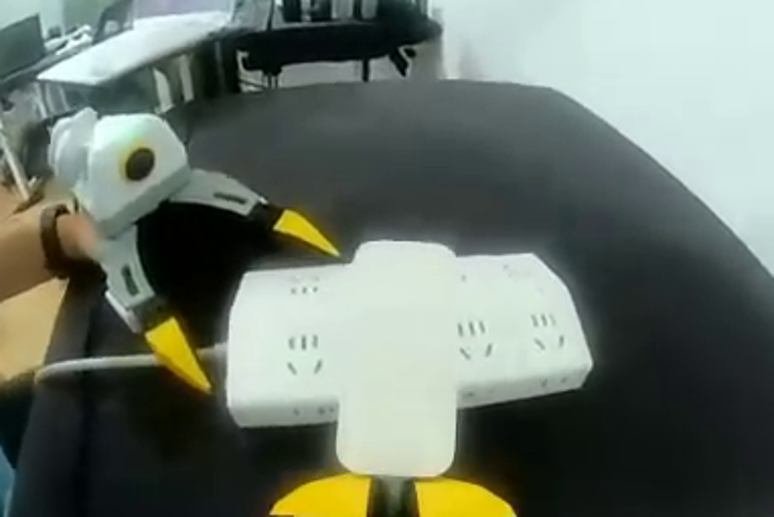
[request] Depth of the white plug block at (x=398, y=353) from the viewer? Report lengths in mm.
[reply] Its depth is about 115 mm.
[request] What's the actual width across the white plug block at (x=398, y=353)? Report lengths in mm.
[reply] Probably around 32 mm.
